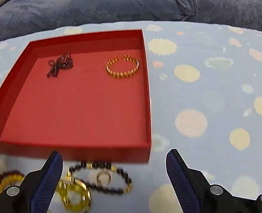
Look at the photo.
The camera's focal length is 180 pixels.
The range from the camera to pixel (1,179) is 200 mm.
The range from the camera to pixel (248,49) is 370 mm.
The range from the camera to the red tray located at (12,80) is 284 mm.
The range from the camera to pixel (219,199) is 70 mm.
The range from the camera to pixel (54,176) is 94 mm.
